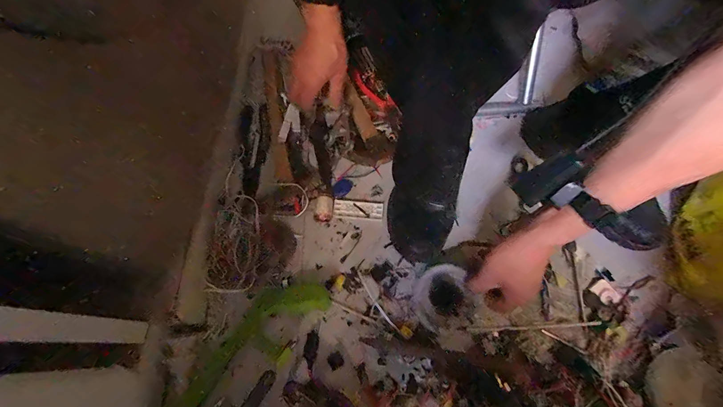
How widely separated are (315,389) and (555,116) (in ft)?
1.897

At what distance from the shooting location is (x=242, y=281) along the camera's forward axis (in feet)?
1.571

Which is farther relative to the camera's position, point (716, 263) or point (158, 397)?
point (716, 263)

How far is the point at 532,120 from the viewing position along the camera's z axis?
0.570 metres

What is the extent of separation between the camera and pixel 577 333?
0.455m

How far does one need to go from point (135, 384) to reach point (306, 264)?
10.10 inches

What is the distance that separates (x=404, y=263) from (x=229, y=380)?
11.61 inches

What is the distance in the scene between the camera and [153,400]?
389 mm

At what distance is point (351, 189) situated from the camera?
1.817 ft

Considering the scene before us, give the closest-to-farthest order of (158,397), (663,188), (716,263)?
(663,188) → (158,397) → (716,263)

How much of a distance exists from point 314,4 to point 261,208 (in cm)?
31.3

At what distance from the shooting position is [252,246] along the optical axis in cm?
50.5

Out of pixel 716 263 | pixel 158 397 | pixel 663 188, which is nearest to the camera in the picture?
pixel 663 188

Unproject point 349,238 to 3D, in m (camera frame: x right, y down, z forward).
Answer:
(-0.020, 0.058, 0.525)

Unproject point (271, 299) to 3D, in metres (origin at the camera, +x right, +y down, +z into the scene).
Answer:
(-0.136, 0.144, 0.475)

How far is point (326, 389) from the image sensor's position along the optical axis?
0.429 meters

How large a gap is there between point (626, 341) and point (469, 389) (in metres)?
0.238

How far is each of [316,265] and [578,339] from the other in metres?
0.399

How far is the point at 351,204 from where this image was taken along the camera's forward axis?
546 mm

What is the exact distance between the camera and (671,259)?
1.583 feet

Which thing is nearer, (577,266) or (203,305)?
(203,305)

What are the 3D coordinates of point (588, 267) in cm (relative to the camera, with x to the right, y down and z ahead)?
(35.7, 10.1, 49.7)

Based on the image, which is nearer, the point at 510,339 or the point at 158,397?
the point at 158,397
